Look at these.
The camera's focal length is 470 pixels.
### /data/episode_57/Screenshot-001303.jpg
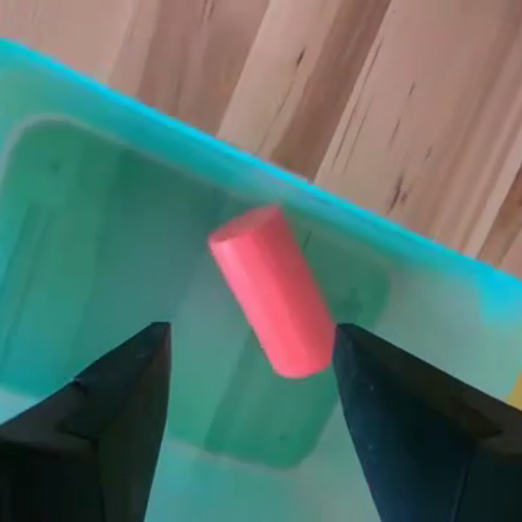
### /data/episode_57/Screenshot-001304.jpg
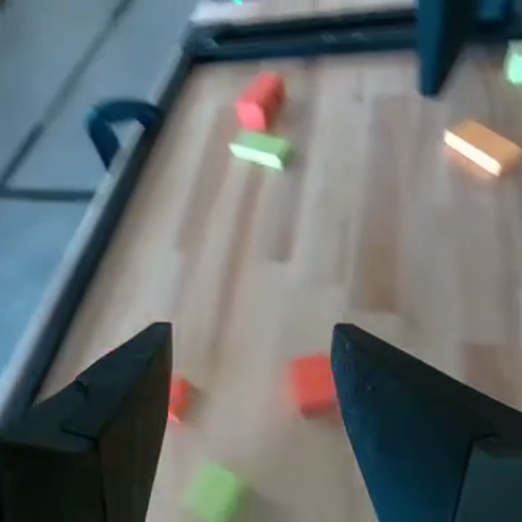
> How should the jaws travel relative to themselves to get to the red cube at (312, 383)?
5.4 centimetres to the right, 12.9 centimetres down and 17.7 centimetres forward from the fingertips.
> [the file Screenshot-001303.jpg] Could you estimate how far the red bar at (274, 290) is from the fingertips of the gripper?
Approximately 6.1 centimetres.
